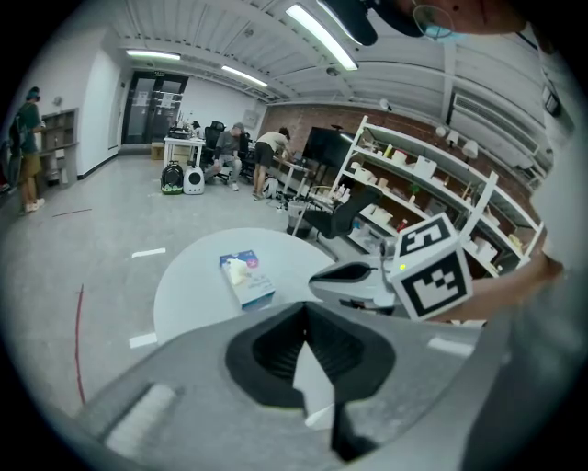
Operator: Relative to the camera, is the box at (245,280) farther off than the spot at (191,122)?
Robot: No.
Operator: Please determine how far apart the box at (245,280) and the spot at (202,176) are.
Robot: ~84.6 inches.
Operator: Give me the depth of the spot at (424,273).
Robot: ~3.1 inches.
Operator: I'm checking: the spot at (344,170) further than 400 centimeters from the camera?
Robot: No.
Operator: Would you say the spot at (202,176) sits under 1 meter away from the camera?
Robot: No.
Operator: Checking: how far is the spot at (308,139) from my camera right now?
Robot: ~105.2 inches.
